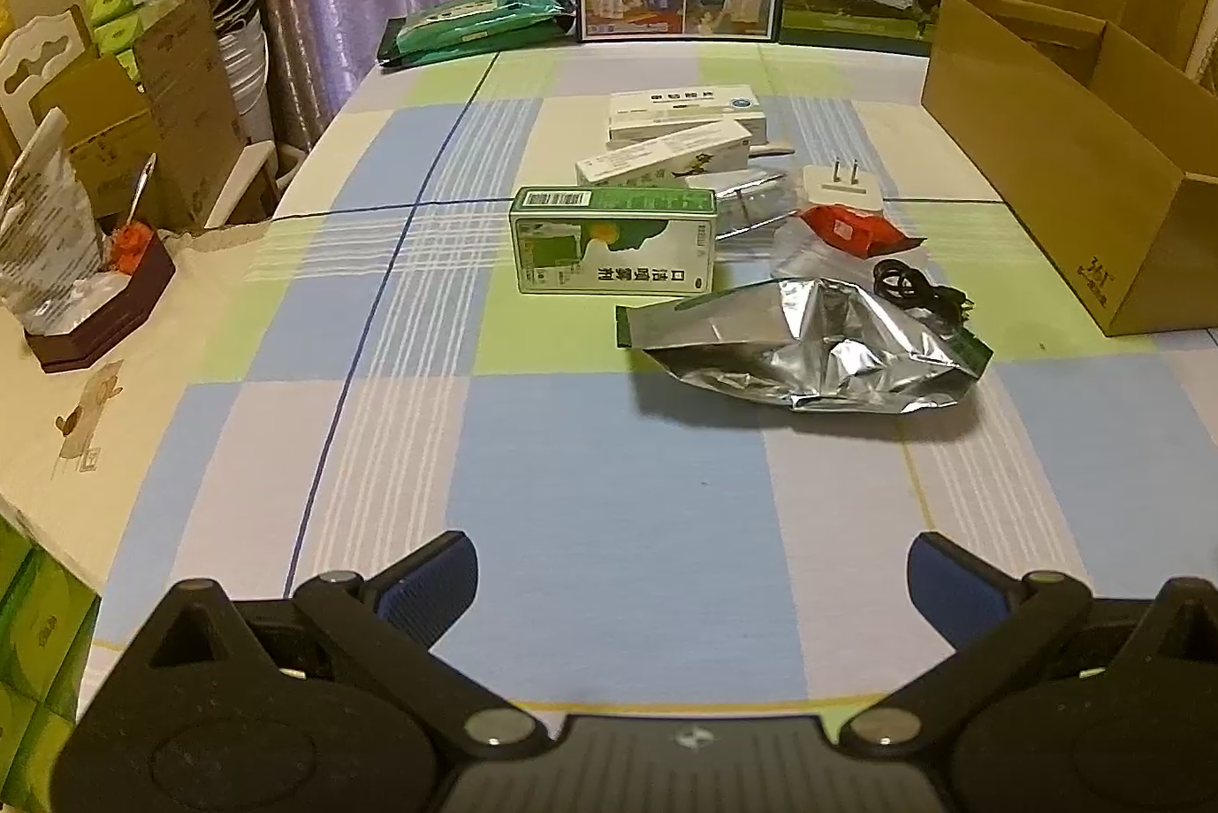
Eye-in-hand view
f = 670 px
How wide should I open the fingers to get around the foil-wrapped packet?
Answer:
6.4 cm
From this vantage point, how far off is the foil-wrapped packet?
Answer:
31.1 cm
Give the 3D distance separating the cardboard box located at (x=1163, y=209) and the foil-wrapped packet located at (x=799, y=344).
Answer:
24.3 cm
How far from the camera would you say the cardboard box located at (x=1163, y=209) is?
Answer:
31.1 cm
